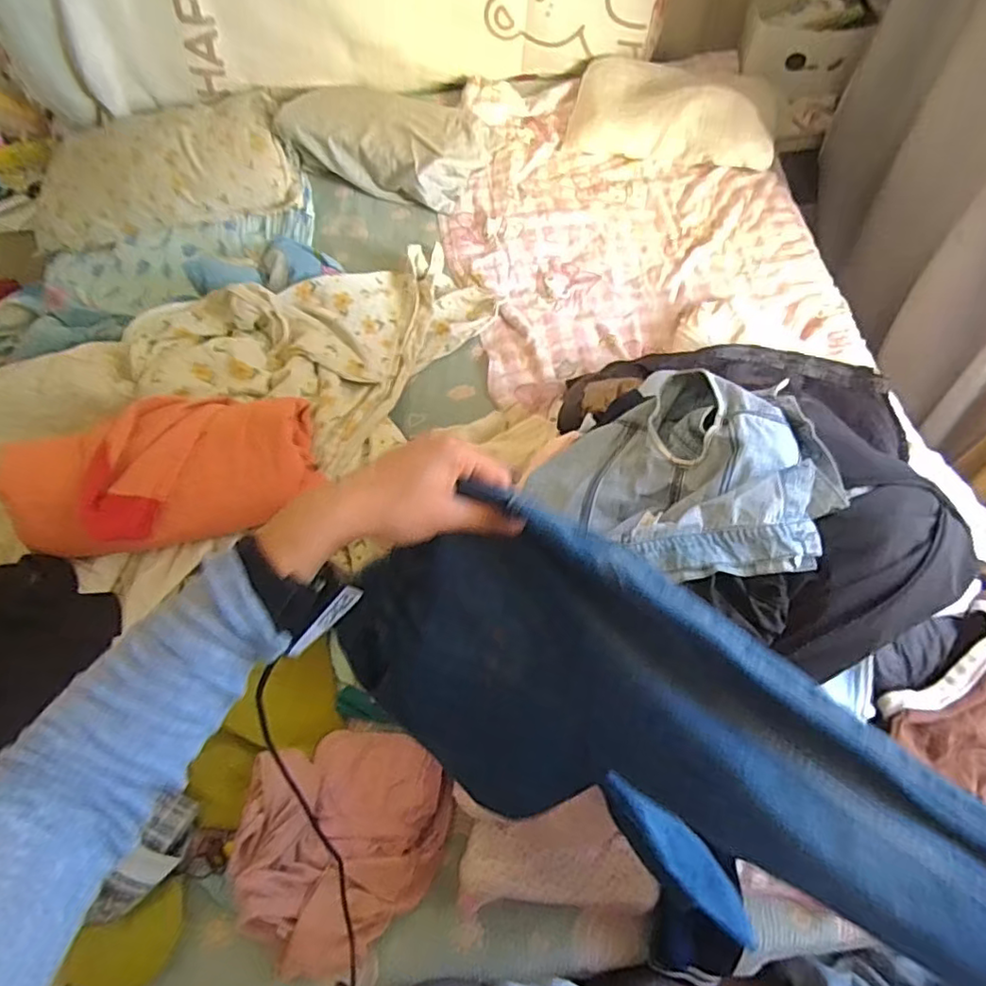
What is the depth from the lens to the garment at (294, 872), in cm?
81.8
